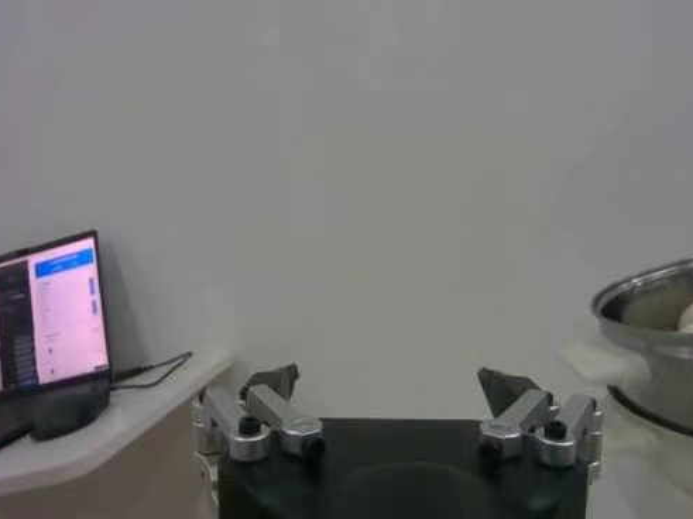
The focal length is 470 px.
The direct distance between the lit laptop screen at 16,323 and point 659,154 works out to 105.2 cm.
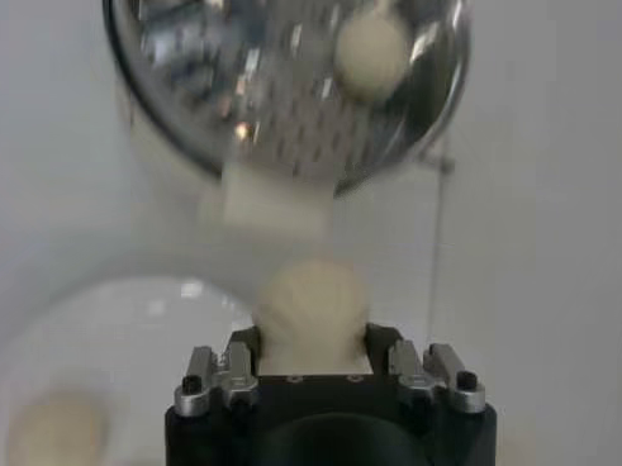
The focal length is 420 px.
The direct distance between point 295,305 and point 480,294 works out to 43.9 cm.
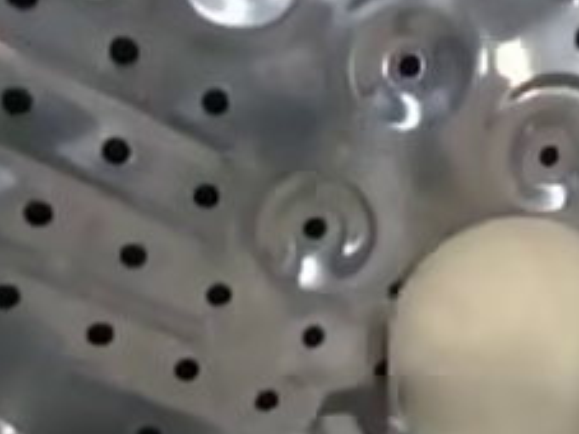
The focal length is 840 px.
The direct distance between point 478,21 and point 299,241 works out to 7.8 cm.
